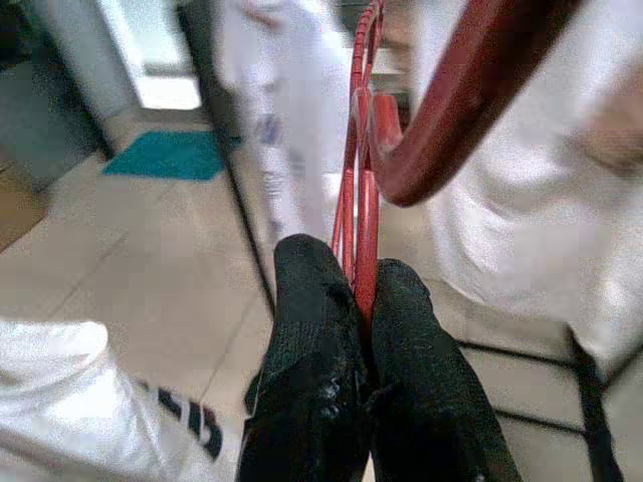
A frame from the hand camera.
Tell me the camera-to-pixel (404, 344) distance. 6.4 cm
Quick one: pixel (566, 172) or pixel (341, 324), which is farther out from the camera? pixel (566, 172)
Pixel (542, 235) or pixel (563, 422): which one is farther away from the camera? pixel (563, 422)
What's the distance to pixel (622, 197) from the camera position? 37.7 cm
